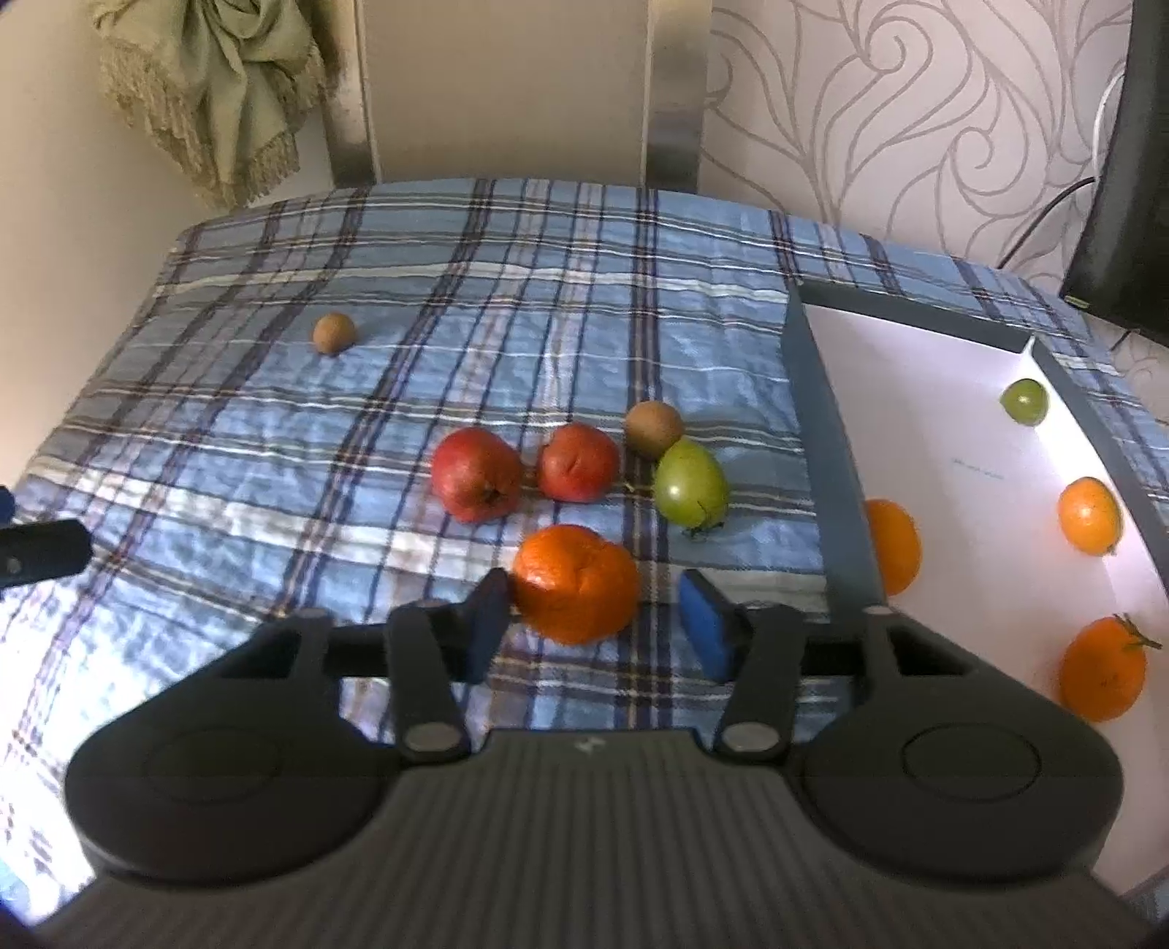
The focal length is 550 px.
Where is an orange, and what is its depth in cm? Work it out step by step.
Location: (578, 585)
Edges: (514, 559), (635, 613)
Size in the image = √((635 - 514)² + (613 - 559)²) = 133 px
Actual size ≈ 4.0 cm
Distance from the camera = focal length · actual size / size in the image = 550 · 4.0 / 133 = 16.5 cm
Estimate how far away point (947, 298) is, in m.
0.354
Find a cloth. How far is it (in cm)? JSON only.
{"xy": [221, 80], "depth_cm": 31.6}
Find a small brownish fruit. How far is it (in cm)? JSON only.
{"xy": [334, 331], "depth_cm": 27.1}
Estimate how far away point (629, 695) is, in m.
0.150
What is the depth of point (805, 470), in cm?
21.9
